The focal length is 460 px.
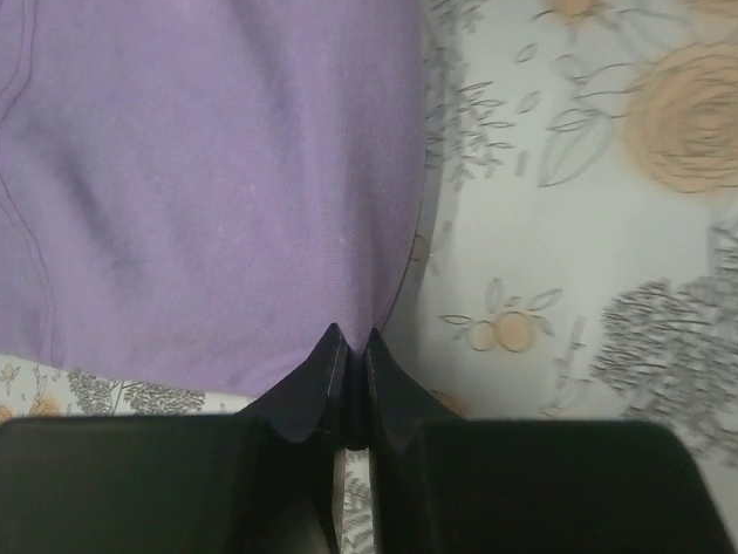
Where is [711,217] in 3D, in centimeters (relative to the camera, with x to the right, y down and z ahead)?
(9.2, -1.6, 12.4)

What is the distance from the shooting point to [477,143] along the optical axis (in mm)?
148

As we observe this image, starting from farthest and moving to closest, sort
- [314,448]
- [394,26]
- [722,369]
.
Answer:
[394,26]
[722,369]
[314,448]

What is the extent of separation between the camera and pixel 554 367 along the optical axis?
0.138 m

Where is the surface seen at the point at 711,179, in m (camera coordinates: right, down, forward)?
(0.092, -0.026, 0.124)

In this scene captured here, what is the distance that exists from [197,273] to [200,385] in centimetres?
4.9

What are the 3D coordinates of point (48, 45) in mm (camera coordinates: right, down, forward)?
(-149, -108, 208)

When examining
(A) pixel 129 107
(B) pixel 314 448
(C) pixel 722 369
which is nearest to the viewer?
(B) pixel 314 448

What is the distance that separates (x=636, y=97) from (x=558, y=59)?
25mm

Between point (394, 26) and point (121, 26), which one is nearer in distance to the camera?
point (394, 26)

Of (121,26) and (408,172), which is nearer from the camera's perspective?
(408,172)

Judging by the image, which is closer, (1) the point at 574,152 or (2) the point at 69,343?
(1) the point at 574,152

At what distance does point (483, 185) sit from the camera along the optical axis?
0.484ft

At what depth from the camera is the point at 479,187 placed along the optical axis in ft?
0.485

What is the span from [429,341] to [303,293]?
4.5 cm

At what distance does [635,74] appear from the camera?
131mm

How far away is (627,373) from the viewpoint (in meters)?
0.131

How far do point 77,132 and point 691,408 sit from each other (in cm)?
24.8

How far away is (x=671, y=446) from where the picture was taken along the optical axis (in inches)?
1.29

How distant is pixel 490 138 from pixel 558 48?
0.032 meters

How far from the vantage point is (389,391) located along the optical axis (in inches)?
3.59

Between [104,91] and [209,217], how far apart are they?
8.1cm

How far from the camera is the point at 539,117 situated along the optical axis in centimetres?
14.1
